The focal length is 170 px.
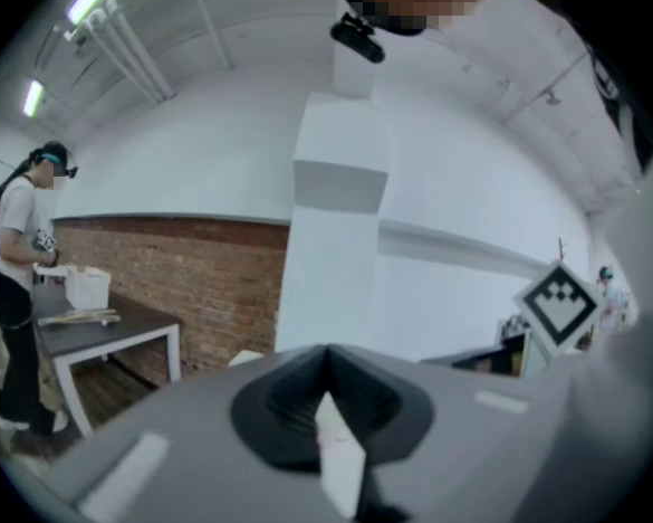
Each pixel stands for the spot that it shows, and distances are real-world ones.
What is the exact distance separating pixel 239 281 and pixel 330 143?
0.856m

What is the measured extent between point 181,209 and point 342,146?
3.159 feet

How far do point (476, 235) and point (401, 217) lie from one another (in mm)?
544

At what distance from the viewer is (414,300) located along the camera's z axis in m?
0.916

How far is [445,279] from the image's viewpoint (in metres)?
0.938

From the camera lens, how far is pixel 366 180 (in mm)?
665

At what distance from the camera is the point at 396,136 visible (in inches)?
34.62

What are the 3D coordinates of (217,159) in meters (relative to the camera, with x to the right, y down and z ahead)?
(-0.674, -0.633, 0.826)

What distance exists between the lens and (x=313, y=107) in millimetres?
662

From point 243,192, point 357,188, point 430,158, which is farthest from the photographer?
point 430,158

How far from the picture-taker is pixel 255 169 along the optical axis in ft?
2.719

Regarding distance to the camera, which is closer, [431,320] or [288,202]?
[288,202]

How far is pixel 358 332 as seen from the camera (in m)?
0.711

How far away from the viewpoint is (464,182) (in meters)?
0.874

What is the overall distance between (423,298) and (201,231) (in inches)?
57.03

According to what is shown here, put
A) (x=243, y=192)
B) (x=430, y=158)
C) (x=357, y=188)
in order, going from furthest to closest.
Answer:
(x=430, y=158), (x=243, y=192), (x=357, y=188)

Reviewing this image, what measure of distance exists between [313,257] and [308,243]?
6.9 centimetres

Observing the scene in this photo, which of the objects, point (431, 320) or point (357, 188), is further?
point (431, 320)

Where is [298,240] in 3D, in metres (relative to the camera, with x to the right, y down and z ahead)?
(-0.126, -0.093, 0.744)

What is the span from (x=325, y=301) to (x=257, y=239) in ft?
1.770

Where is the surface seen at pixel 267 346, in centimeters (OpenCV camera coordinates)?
(-33.4, 48.7, 86.1)

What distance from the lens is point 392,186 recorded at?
2.719 ft

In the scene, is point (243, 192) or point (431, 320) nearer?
point (243, 192)
